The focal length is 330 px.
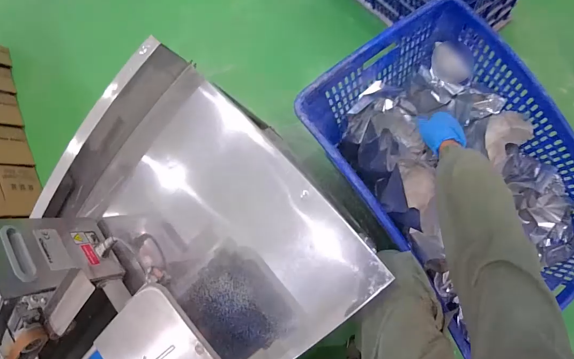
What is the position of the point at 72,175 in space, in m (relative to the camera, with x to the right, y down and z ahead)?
(-0.423, -0.023, 0.557)

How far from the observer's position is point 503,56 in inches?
20.39

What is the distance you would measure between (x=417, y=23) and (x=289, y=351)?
633mm

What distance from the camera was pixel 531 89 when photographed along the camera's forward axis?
497 mm

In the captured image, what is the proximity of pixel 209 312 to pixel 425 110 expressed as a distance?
67.0 centimetres

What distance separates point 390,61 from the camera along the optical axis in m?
0.652

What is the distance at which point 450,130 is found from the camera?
1.805 ft

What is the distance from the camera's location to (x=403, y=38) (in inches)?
23.36

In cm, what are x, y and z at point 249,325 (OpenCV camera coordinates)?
(-5.5, 21.4, 45.2)

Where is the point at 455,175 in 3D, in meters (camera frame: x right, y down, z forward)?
(0.242, -0.013, 0.430)

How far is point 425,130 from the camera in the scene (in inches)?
22.68

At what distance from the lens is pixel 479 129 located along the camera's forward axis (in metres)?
0.599

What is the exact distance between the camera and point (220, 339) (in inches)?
18.14

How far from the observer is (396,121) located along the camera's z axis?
667 mm
